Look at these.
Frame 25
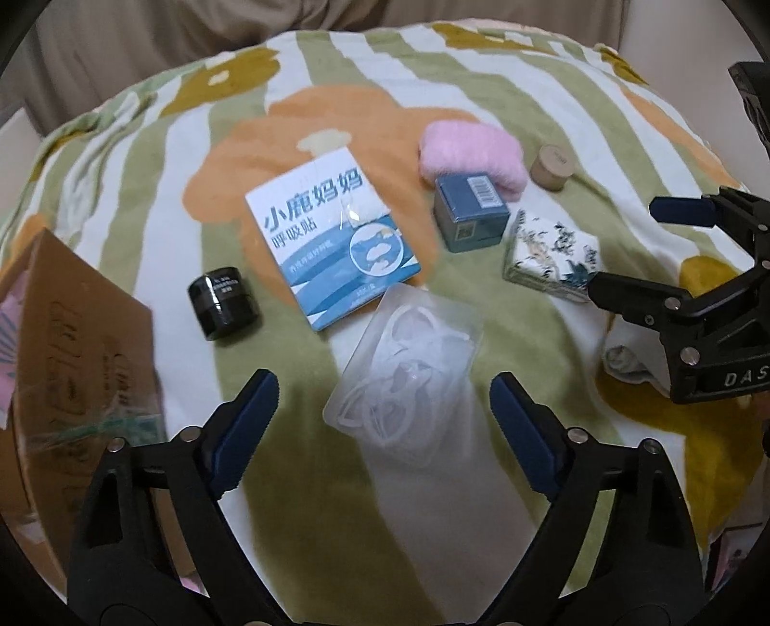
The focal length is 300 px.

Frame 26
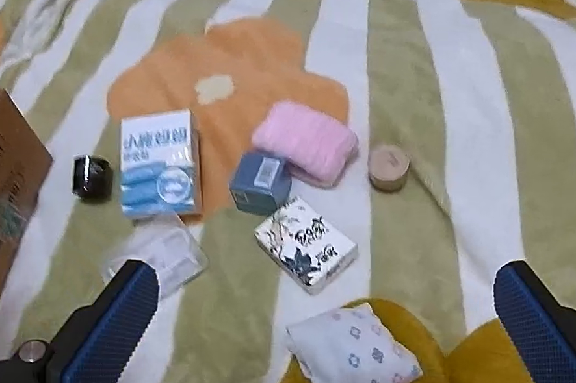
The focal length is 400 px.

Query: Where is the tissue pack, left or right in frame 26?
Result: left
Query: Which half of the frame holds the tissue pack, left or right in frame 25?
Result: right
